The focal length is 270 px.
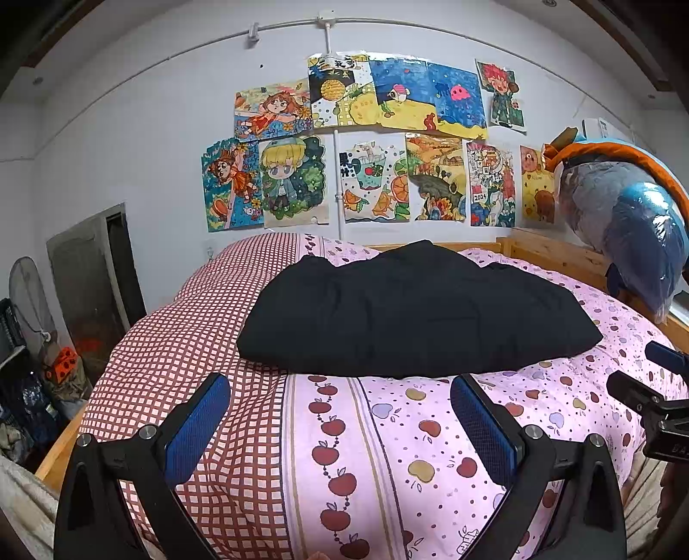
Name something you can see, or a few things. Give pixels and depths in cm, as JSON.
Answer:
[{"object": "pink apple quilt", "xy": [431, 452], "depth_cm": 16.8}]

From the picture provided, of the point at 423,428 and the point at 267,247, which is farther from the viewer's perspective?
the point at 267,247

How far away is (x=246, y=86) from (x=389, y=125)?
0.59 metres

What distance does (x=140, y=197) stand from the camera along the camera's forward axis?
88.1cm

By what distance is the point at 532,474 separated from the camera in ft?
0.14

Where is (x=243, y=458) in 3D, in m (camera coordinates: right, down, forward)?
(-0.071, 0.118, 0.161)

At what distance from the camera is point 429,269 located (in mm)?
350

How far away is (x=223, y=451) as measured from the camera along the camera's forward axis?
0.17 m

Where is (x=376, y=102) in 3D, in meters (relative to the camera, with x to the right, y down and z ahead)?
(0.136, -0.743, 0.803)

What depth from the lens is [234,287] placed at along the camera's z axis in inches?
16.36

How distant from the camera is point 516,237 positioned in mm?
928

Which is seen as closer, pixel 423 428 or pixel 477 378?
pixel 423 428

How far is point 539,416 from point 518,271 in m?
0.34

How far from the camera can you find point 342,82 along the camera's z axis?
2.514 ft

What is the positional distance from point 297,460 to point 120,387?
20.3 cm

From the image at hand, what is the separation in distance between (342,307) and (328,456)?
0.513 feet

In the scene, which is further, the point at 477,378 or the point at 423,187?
the point at 423,187

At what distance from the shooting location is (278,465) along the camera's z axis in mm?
159
